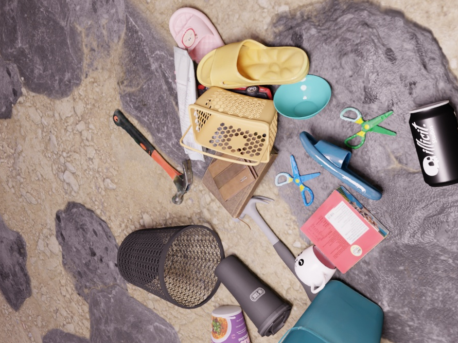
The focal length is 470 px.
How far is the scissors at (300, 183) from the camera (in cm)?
110.4
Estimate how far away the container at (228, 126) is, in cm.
102.8
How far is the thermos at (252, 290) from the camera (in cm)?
122.4
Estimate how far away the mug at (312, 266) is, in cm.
107.6
